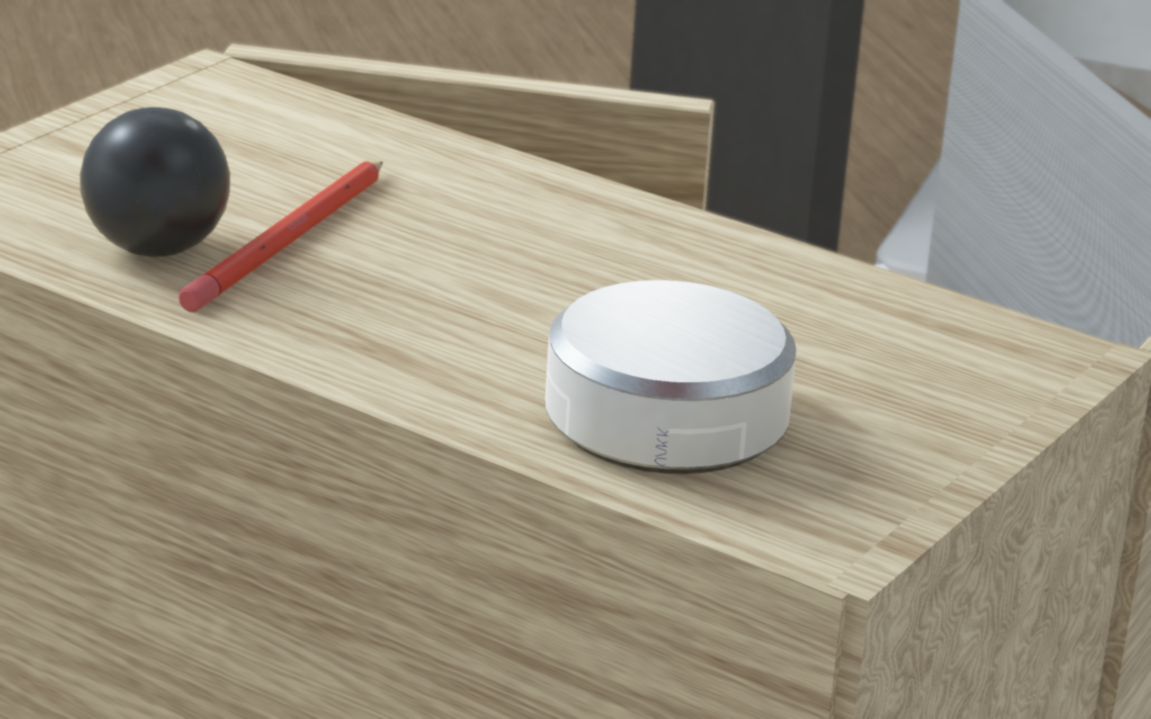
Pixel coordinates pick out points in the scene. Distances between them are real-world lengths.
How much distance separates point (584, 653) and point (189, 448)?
0.581 feet

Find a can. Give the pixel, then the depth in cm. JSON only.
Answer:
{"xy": [670, 377], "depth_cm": 93.7}

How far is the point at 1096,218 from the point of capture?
7.473 feet

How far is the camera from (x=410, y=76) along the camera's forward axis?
4.125 feet

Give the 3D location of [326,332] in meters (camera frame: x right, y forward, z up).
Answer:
(-0.091, 1.029, 0.010)

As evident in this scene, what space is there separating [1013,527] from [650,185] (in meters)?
0.34

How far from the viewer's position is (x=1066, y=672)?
1.08m

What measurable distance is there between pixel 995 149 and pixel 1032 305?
14.3 cm

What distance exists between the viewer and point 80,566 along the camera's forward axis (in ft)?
3.59

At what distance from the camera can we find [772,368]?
0.95m

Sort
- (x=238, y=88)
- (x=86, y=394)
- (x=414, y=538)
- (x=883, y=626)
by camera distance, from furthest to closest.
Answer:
(x=238, y=88) > (x=86, y=394) > (x=414, y=538) > (x=883, y=626)

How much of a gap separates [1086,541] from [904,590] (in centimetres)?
16.5

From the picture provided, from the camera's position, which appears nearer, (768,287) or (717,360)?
(717,360)

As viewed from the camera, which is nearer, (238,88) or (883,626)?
(883,626)

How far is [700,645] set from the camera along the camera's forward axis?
0.93 m

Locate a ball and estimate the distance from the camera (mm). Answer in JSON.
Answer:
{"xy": [155, 181], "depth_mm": 1042}

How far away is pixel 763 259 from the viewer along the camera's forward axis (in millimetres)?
1106

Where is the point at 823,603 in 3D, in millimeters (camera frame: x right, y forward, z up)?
(78, 891, -77)

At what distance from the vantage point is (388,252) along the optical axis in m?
1.09
